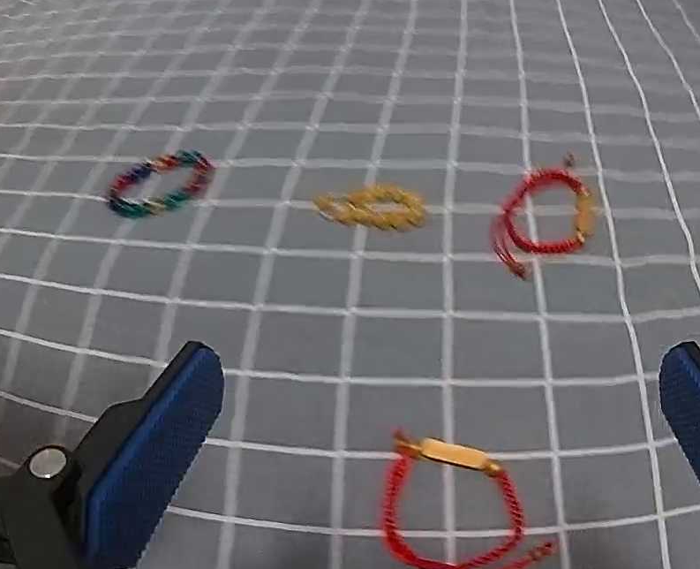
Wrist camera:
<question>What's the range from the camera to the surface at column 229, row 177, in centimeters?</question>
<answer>approx. 34.8 cm</answer>
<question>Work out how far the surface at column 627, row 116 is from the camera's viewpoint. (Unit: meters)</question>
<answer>approx. 0.359 m</answer>
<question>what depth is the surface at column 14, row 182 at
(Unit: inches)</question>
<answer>approx. 14.2 in</answer>
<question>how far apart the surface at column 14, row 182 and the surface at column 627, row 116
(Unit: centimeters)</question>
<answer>approx. 47.8 cm</answer>
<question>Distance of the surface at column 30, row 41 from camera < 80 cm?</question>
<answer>yes</answer>
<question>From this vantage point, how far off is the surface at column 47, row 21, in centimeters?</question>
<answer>approx. 52.4 cm</answer>
